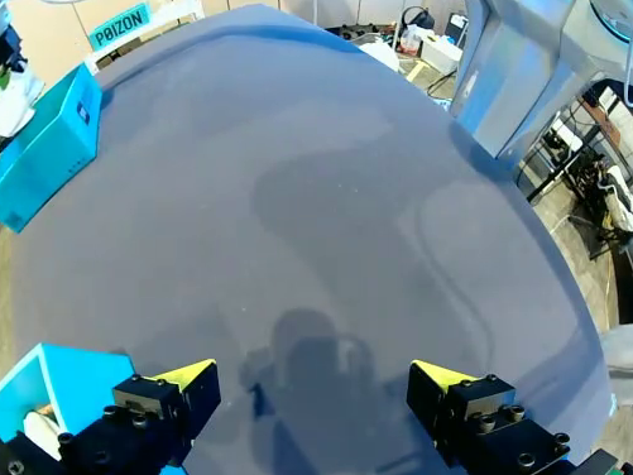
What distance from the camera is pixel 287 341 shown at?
266mm

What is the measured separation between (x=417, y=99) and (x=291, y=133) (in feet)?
0.870

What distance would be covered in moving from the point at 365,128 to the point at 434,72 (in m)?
2.159

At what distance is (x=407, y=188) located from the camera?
0.351 m

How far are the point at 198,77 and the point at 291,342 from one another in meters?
0.577

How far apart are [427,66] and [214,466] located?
8.941 ft

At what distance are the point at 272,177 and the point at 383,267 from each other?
0.188 m

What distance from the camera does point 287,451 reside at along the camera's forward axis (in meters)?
0.214

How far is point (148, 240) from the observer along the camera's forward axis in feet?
1.031

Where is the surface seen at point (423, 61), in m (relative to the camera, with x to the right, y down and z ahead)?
(0.976, -1.656, 1.932)

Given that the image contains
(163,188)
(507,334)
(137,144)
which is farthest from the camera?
(137,144)

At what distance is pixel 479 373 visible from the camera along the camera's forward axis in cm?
24.8

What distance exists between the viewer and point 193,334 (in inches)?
10.46

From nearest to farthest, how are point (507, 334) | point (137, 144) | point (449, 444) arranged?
point (449, 444) → point (507, 334) → point (137, 144)

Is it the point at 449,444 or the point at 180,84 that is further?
the point at 180,84

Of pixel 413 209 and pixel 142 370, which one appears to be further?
pixel 413 209

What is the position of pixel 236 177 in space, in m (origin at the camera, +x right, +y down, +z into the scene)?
(-0.110, -0.085, 0.356)

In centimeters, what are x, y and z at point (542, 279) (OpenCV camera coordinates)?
(34.9, 5.4, 29.8)

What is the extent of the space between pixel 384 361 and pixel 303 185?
0.240 metres

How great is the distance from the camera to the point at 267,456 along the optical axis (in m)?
0.210

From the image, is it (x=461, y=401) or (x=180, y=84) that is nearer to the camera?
(x=461, y=401)

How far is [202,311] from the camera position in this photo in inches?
10.91

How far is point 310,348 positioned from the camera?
0.866 feet
